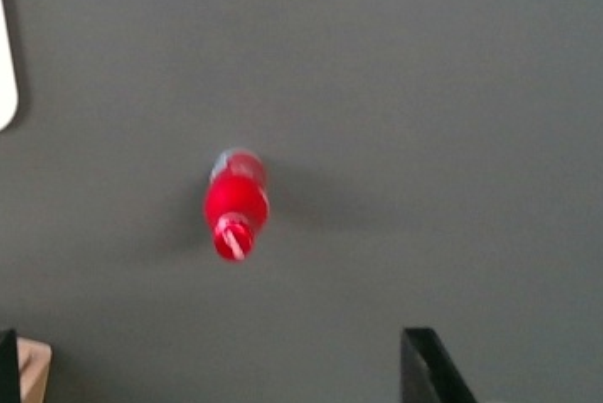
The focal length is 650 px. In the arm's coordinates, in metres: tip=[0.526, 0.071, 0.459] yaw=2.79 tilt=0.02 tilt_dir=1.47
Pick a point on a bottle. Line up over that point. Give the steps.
Bottle: pixel (238, 204)
Spot straight below the gripper: (233, 102)
Offset right in the picture: about 0.004 m
Offset up in the picture: about -0.066 m
Picture right, in the arm's axes = (cos(yaw), sin(yaw)) = (cos(2.79), sin(2.79)) = (-0.939, 0.344)
Picture up, in the arm's axes = (-sin(yaw), cos(yaw)) = (-0.344, -0.939)
Move = offset right * picture right + offset up * picture up = 0.004 * (-0.939, 0.344) + (-0.066) * (-0.344, -0.939) = (0.019, 0.063) m
New position = tip + move = (0.526, 0.071) + (0.019, 0.063) = (0.545, 0.134) m
Length of the move = sqrt(0.019^2 + 0.063^2) = 0.066 m
Lined up to begin with (within 0.02 m)? 0.066 >= 0.02, so no
